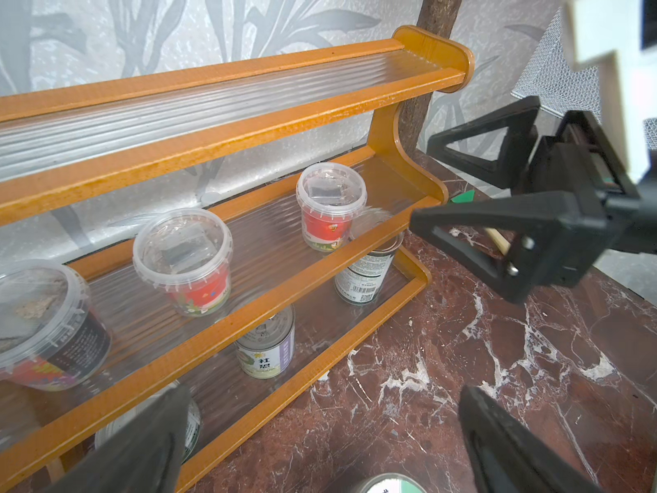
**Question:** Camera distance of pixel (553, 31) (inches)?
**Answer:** about 19.1 in

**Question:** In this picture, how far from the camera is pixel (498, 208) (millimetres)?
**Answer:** about 151 mm

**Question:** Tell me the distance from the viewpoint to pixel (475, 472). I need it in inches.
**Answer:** about 3.4 in

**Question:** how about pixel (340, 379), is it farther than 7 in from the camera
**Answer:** yep

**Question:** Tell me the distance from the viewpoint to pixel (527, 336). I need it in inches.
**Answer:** about 17.7 in

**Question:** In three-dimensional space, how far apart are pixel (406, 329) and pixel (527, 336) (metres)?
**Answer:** about 0.200 m

